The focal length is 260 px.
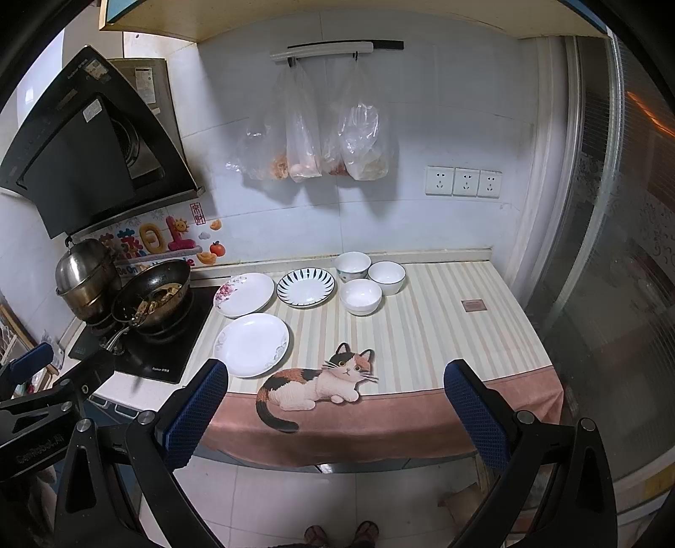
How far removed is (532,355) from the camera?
53.3 cm

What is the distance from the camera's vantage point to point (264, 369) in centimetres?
58.9

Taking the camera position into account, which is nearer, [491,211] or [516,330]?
[516,330]

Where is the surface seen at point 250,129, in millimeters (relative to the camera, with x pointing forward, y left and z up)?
(524, 207, 381)

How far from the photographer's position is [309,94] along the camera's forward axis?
504mm

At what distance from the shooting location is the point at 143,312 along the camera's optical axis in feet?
2.18

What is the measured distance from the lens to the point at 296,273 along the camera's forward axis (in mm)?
864

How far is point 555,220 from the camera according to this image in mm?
544

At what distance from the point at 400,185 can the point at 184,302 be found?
28.70 inches

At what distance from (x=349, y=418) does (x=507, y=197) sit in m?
0.81

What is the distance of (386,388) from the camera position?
0.54 metres

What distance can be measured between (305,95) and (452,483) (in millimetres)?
1539

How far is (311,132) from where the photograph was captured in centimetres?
53.8

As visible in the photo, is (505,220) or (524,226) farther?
(505,220)

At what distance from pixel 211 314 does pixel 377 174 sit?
24.92 inches

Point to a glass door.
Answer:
(611, 252)

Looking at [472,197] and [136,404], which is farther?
[472,197]

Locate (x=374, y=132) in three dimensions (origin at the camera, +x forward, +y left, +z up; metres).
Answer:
(0.483, -0.081, 0.329)
